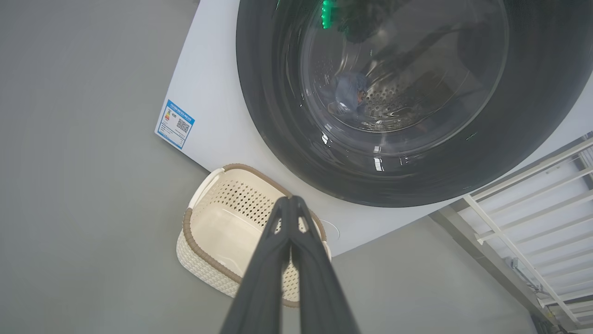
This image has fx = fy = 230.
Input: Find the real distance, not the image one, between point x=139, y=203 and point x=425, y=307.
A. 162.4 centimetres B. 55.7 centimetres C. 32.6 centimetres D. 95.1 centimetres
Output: D
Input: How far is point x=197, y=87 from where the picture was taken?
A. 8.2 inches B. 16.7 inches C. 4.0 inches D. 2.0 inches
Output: B
